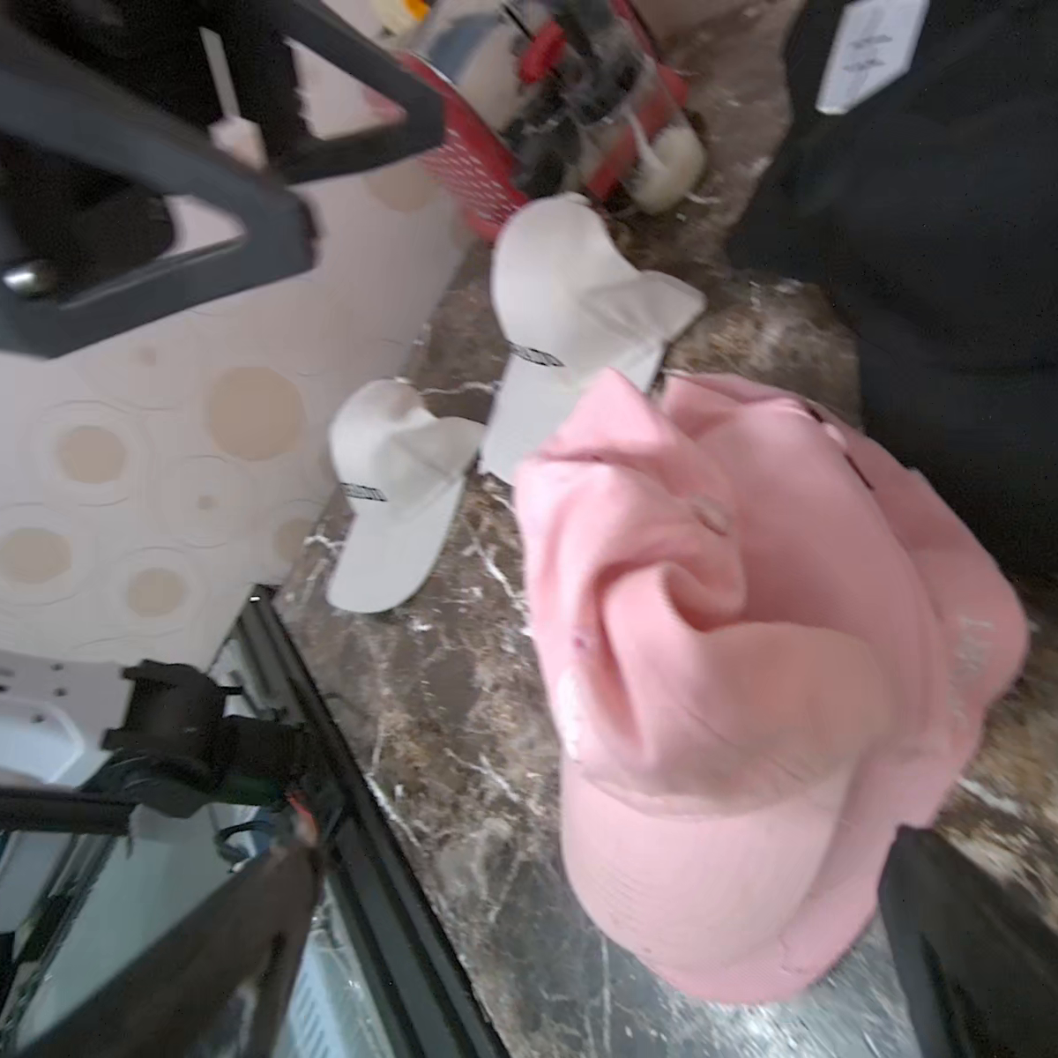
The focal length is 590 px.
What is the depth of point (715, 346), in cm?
39.6
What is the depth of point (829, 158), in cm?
26.2
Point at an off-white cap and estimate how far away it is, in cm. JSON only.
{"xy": [405, 453], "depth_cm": 48.4}
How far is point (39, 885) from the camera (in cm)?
78.9
